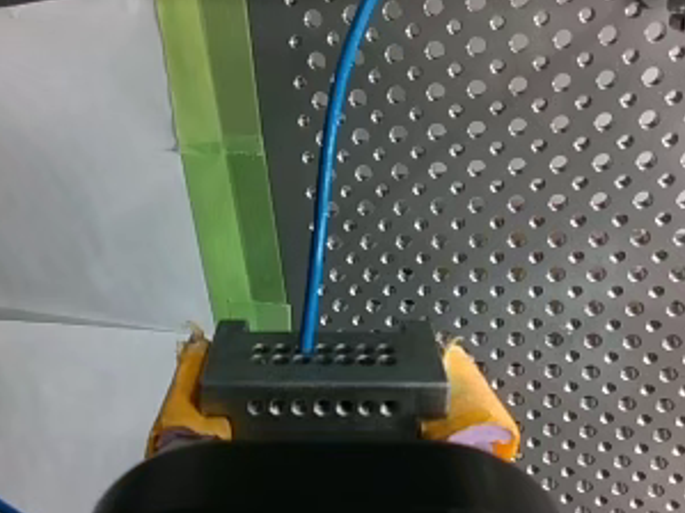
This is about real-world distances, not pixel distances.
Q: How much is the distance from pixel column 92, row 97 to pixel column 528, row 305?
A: I'd say 0.272 metres.
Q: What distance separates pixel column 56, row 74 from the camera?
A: I'd estimate 0.390 metres.
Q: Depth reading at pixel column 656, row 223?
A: Somewhere near 0.359 metres.
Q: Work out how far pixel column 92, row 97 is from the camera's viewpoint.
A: Close to 0.391 metres.
